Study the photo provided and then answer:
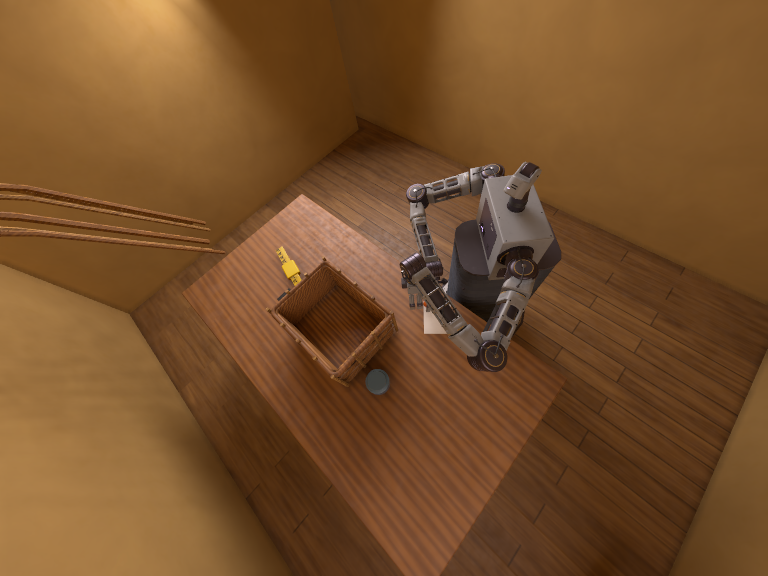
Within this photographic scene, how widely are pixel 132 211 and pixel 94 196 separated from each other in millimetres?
840

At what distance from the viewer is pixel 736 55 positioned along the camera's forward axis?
1324 millimetres

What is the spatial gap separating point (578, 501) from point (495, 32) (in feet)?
9.90

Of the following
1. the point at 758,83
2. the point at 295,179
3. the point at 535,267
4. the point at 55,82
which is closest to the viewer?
the point at 535,267

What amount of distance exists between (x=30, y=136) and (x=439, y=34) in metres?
2.78

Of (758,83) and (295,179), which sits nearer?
(758,83)

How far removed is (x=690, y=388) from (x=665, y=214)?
1.18 m

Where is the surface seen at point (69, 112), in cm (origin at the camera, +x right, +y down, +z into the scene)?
(-192.4, -107.3, 172.3)

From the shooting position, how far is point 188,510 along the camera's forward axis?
1.47m

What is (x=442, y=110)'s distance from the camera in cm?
265.6

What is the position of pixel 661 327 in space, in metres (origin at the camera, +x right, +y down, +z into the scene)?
(1.968, 0.280, 1.998)

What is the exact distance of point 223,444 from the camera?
2.04m

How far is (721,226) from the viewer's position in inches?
71.97

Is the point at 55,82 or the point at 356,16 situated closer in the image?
the point at 55,82

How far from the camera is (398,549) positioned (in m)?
1.05

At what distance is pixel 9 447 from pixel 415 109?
3495mm

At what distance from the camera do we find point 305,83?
2.68 metres

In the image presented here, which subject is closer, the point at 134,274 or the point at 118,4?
the point at 118,4

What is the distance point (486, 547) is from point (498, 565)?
0.299 feet

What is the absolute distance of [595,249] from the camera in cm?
233.3

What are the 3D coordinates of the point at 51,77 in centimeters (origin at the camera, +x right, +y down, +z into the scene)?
(-189.3, -119.8, 160.4)

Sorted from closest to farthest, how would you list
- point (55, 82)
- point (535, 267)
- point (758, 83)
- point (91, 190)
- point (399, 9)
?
1. point (535, 267)
2. point (758, 83)
3. point (55, 82)
4. point (91, 190)
5. point (399, 9)

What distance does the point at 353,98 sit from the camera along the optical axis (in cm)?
340.2
